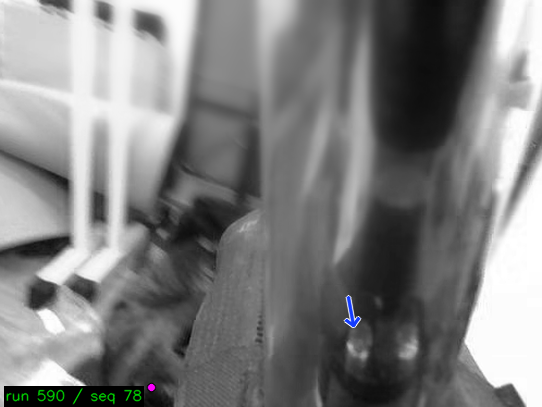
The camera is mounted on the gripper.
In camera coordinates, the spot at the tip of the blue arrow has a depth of 5.9 cm.
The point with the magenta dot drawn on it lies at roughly 66.0 cm from the camera.
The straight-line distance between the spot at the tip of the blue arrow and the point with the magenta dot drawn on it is 68.2 cm.
